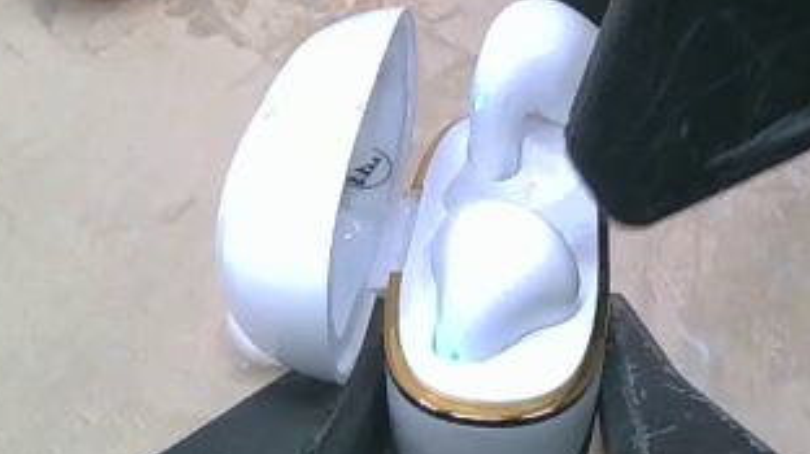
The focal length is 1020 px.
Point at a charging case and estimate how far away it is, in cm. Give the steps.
Pixel: (325, 216)
Endpoints: (261, 106), (591, 422)
Size in the image = sqrt((591 - 261)^2 + (422 - 106)^2) = 457 px
Actual size: about 4.5 cm
Depth = focal length * actual size / size in the image = 1020 * 4.5 / 457 = 10.0 cm
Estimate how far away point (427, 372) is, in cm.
9.6
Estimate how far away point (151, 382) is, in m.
0.391
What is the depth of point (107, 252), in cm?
42.7
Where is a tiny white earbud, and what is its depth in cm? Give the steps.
Pixel: (504, 268)
Endpoints: (501, 202), (509, 347)
Size in the image = sqrt((509 - 501)^2 + (347 - 202)^2) = 145 px
Actual size: about 1.5 cm
Depth = focal length * actual size / size in the image = 1020 * 1.5 / 145 = 10.6 cm
